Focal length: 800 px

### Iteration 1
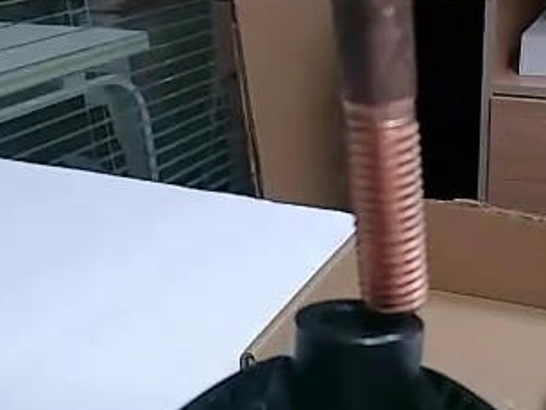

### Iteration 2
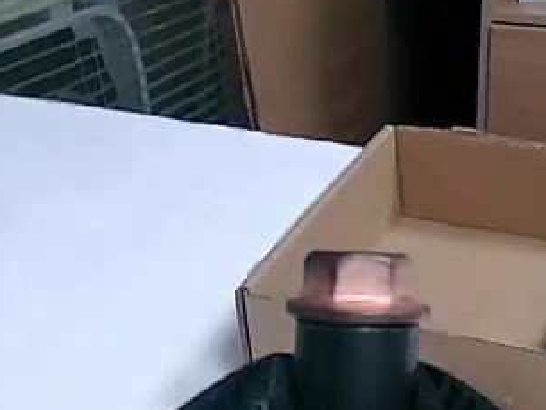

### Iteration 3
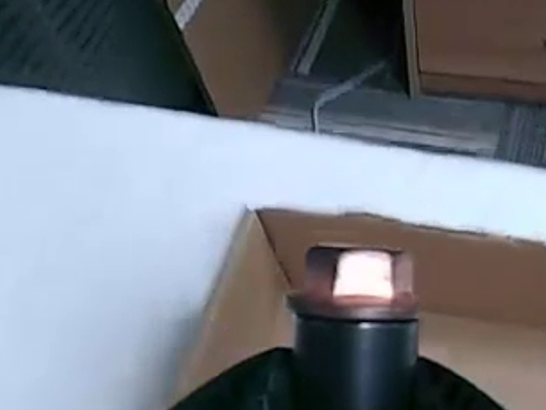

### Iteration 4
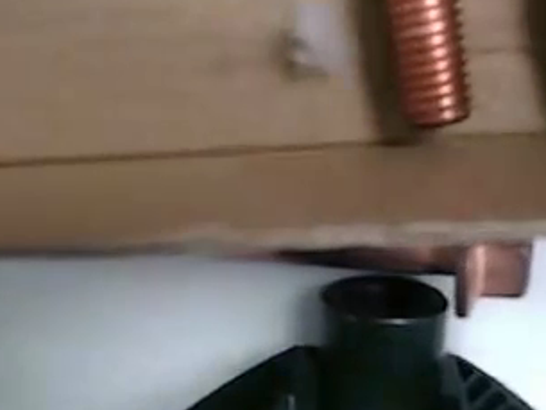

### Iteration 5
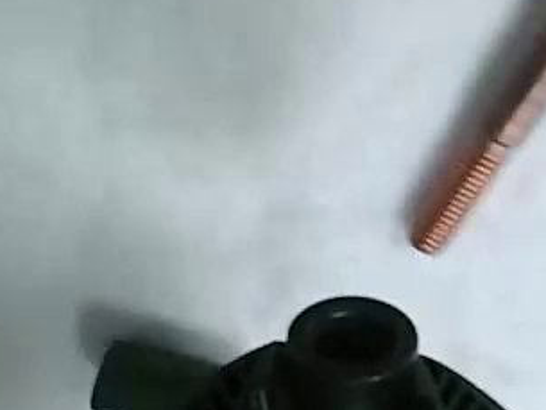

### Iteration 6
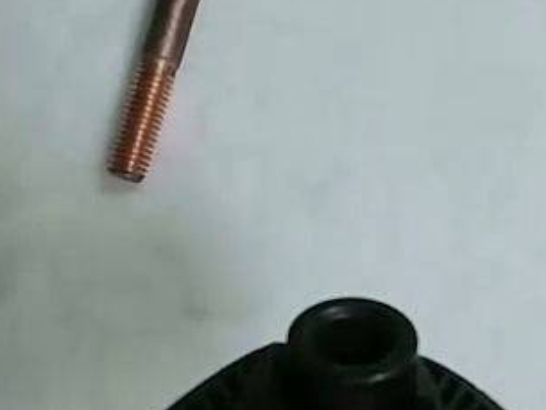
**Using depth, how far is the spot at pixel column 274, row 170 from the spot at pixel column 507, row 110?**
about 0.06 m

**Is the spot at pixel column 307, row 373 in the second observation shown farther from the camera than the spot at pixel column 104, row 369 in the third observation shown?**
no

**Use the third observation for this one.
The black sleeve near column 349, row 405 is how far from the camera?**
about 0.12 m

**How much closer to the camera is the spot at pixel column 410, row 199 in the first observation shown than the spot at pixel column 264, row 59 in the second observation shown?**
1.18 m

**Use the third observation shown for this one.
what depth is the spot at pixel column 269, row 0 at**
about 1.39 m

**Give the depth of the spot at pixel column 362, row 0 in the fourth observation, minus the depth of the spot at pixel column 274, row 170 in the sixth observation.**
-0.10 m

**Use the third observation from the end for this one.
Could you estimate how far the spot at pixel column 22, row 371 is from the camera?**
about 0.13 m

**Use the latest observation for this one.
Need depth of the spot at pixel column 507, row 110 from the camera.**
about 0.21 m

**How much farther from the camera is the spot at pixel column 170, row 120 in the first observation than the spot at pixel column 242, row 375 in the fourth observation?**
1.26 m

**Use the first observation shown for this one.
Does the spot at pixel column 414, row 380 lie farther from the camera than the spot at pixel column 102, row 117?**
no

